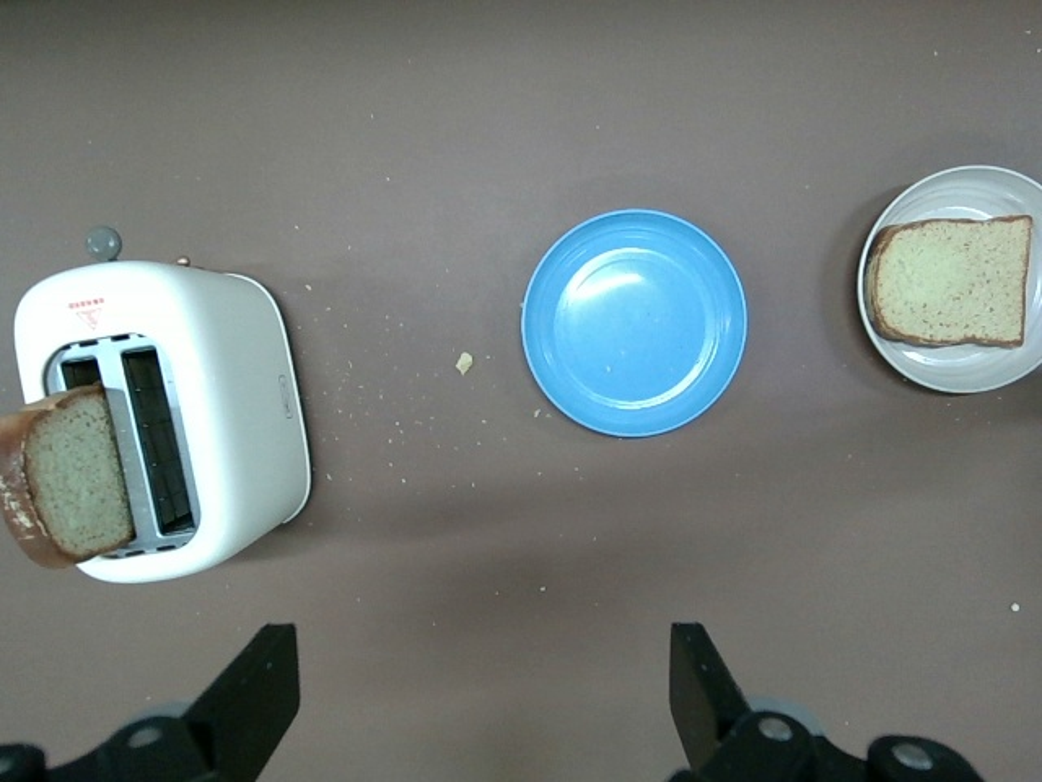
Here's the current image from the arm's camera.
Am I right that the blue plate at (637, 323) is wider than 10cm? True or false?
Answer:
True.
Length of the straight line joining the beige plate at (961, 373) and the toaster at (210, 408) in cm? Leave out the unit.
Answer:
63.0
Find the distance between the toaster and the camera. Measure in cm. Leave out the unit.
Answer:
42.8
